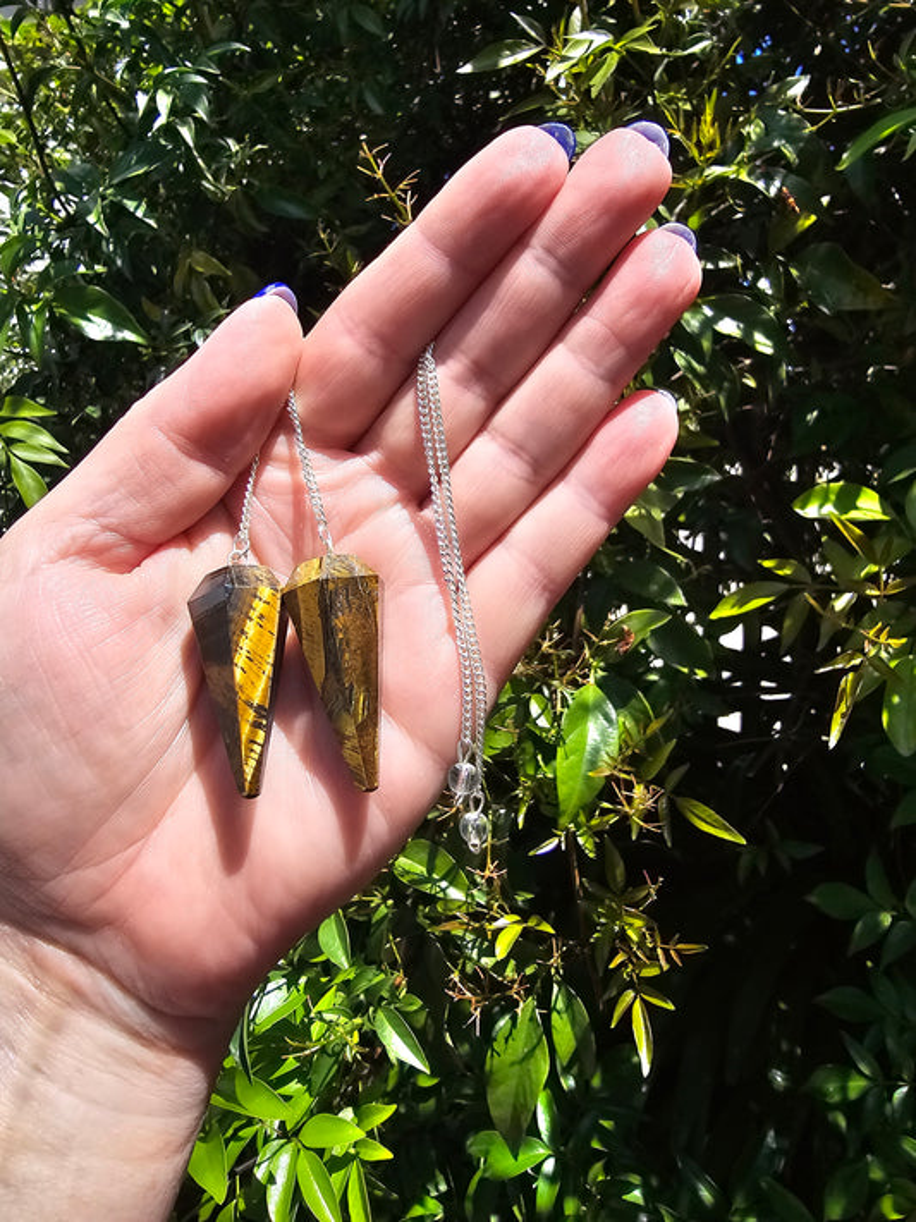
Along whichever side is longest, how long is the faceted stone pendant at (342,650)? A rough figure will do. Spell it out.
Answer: five centimetres
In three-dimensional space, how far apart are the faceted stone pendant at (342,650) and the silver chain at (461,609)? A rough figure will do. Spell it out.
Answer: three centimetres
